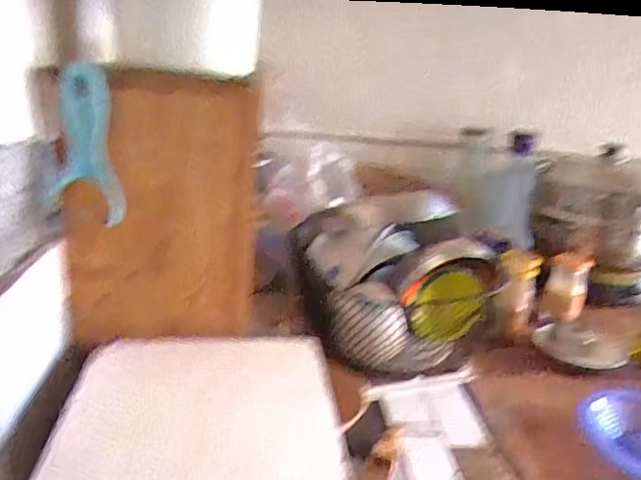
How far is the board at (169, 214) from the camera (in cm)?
47.5
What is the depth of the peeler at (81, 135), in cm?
43.6
